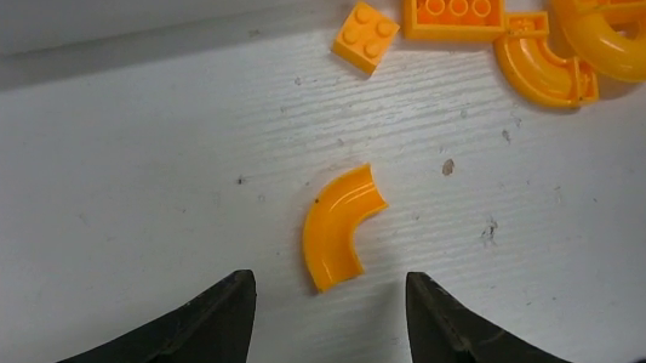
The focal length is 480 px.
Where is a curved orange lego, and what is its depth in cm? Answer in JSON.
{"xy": [350, 198], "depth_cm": 15.3}
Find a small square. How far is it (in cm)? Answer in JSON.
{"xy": [365, 38], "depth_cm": 15.3}
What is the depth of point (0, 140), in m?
0.142
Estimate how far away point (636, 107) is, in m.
0.177
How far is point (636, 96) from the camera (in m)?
0.177
